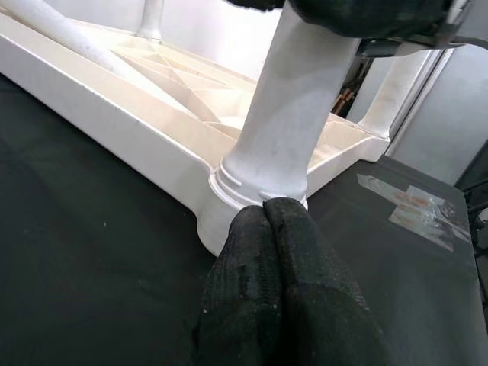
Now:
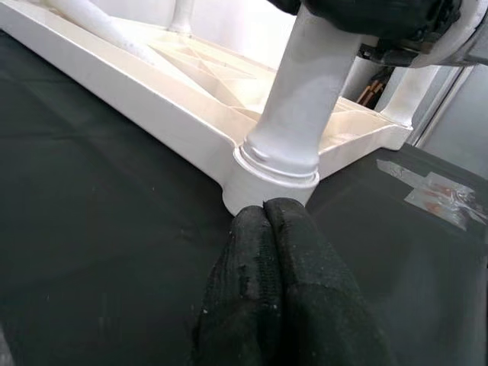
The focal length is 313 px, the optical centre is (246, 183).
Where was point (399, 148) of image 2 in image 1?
[376, 160]
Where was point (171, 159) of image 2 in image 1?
[136, 185]
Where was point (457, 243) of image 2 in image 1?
[446, 267]
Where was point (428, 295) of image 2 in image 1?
[426, 336]
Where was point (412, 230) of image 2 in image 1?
[400, 255]
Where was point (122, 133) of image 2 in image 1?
[78, 155]
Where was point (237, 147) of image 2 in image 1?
[213, 172]
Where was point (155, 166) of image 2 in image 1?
[117, 195]
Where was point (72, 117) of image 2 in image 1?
[17, 136]
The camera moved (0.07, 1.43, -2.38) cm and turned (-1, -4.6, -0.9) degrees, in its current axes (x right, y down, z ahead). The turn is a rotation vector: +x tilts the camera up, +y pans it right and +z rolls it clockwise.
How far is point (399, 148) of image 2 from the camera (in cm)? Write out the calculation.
In image 1: (376, 160)
Lens distortion: small
With the camera's turn undone = (376, 160) rotated by (1, 4.6, 0.9) degrees = (407, 156)
Parallax in x = 407 - 399 = 8 px, too small to triangulate
Estimated depth ≈ 43.4 cm
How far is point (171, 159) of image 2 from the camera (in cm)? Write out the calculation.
In image 1: (136, 185)
Lens distortion: small
With the camera's turn undone = (136, 185) rotated by (1, 4.6, 0.9) degrees = (164, 178)
Parallax in y = 178 - 159 = 19 px
Pixels from centre = 178 - 183 = -5 px
Depth = (focal length × move down - pixels from centre × move ahead) / parallax = (313 × 1.43 - (-5) × (-2.38)) / 19 = (447.59 - 11.9) / 19 = 435.69 / 19 = 22.9 cm
